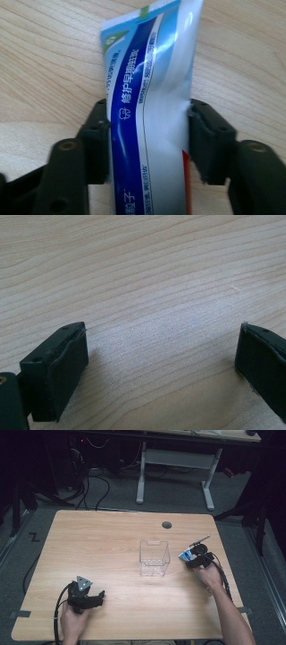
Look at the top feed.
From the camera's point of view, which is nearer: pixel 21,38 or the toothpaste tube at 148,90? The toothpaste tube at 148,90.
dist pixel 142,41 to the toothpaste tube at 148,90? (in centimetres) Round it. Roughly 2 centimetres.
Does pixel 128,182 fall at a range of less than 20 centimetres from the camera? Yes.
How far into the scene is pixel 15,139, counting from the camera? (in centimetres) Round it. Roughly 11 centimetres.
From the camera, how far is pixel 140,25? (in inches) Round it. Roughly 3 inches.
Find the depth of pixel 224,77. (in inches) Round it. Roughly 5 inches.
